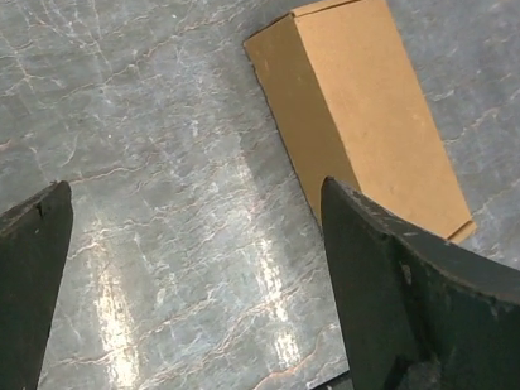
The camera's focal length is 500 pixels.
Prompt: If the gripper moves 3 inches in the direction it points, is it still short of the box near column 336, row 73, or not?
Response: yes

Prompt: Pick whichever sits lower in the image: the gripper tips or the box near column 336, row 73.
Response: the gripper tips

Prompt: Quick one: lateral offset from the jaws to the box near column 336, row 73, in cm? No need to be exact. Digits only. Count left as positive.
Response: -9

